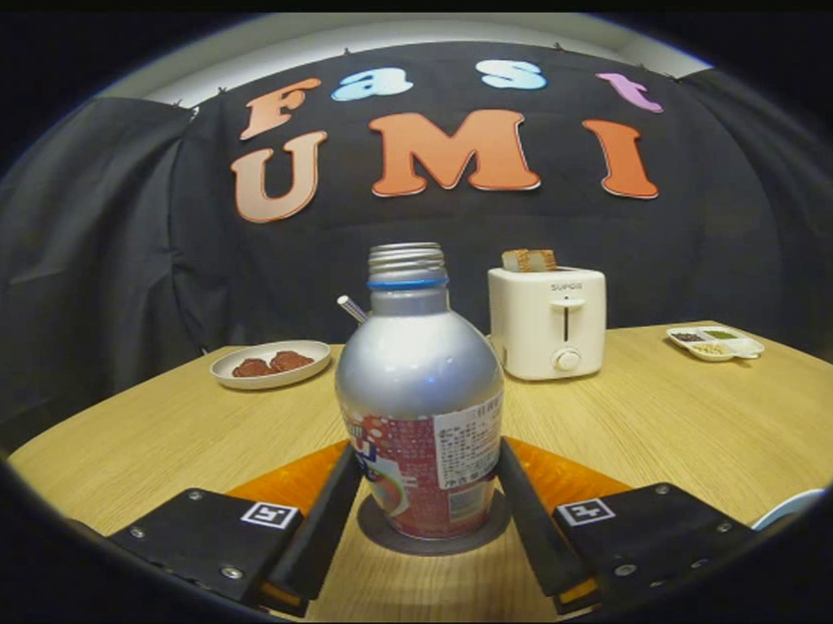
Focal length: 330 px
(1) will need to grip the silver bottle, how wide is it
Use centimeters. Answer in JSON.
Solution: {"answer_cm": 6.2}
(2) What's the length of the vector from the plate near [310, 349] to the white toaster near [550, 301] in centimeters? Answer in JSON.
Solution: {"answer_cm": 45.8}
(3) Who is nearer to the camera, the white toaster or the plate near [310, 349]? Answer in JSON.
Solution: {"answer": "white toaster"}
